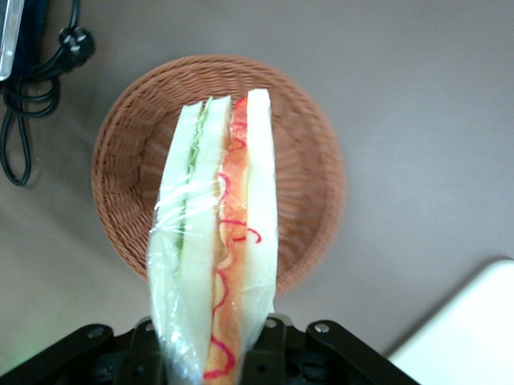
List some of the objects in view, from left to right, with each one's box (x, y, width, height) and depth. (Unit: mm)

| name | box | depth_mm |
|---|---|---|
| black power cable | [0, 0, 95, 186] | 372 |
| brown wicker basket | [92, 55, 254, 239] | 384 |
| white rectangular object | [390, 259, 124, 126] | 414 |

